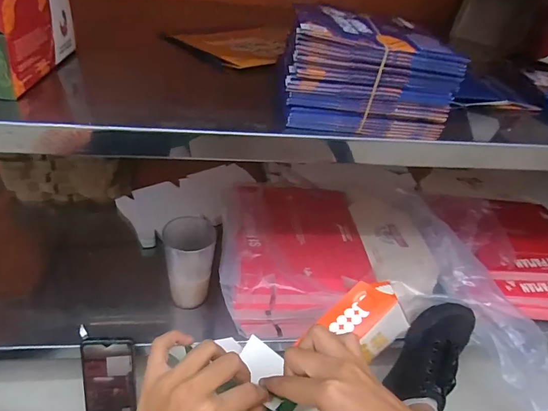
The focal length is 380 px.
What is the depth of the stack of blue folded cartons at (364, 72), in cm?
41.0
